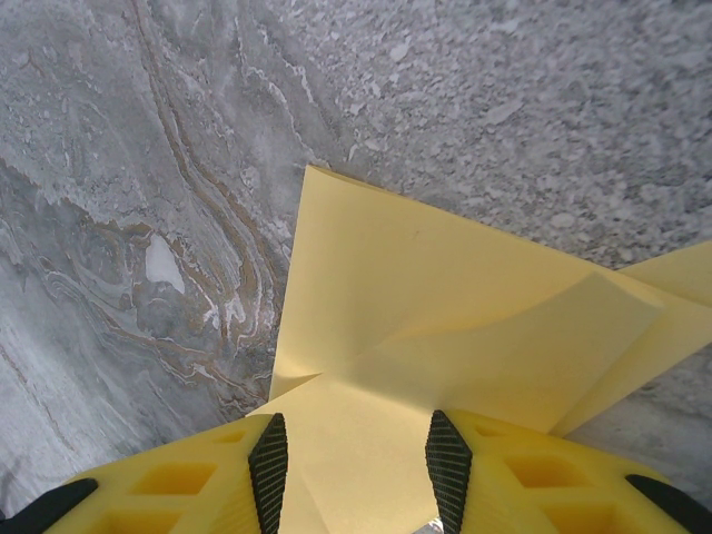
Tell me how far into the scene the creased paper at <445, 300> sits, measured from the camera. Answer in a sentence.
The distance from the camera to the creased paper at <445, 300> is 8.5 cm.
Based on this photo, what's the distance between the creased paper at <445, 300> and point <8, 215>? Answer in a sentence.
The creased paper at <445, 300> and point <8, 215> sit about 22.8 cm from each other.
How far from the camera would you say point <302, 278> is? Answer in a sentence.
In this image, the depth of point <302, 278> is roughly 10.6 cm.
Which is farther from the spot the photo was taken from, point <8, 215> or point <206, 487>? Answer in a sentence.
Between point <8, 215> and point <206, 487>, the greater distance from the camera belongs to point <8, 215>.
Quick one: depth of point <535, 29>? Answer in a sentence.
The estimated depth of point <535, 29> from the camera is 6.7 cm.
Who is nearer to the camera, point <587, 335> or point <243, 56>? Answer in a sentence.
Out of point <587, 335> and point <243, 56>, closest to the camera is point <587, 335>.
